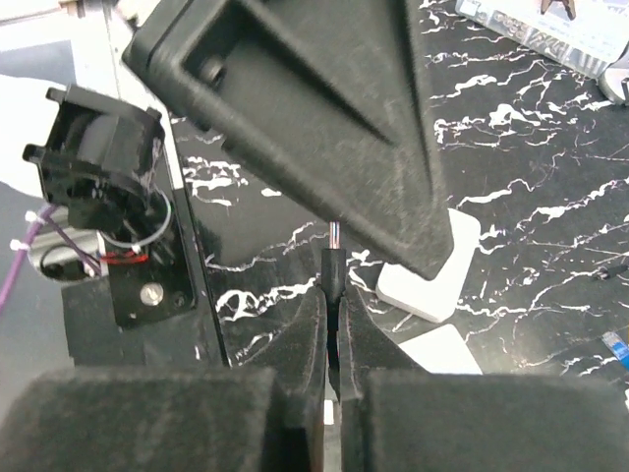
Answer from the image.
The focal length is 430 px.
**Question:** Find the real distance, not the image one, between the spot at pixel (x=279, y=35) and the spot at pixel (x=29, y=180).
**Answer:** 10.4 inches

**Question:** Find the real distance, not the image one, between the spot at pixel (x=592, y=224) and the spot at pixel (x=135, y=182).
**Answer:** 16.5 inches

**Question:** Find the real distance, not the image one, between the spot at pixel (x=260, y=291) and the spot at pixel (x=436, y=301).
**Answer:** 6.2 inches

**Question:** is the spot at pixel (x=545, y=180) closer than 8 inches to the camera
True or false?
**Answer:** false

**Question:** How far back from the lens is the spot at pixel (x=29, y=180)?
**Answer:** 11.3 inches

